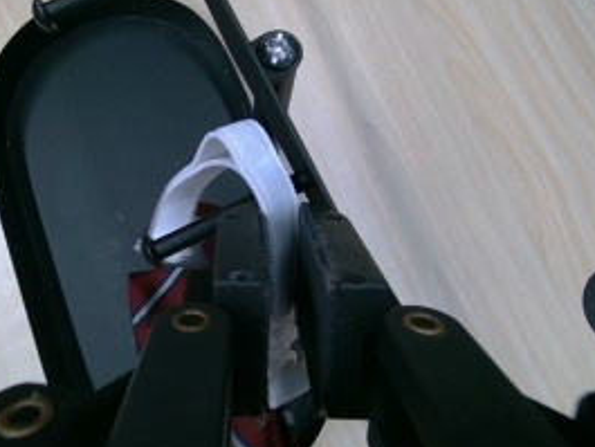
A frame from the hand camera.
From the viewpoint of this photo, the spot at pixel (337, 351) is 7.7 cm away.
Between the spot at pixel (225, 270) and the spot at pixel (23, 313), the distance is 25.1 cm.
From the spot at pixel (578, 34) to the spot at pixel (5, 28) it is 38.3 cm.
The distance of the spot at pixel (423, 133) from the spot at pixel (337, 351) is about 26.5 cm.
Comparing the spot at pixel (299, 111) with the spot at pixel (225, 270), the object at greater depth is the spot at pixel (299, 111).
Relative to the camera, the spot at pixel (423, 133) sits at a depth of 32.1 cm.
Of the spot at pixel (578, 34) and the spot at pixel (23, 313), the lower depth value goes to the spot at pixel (23, 313).
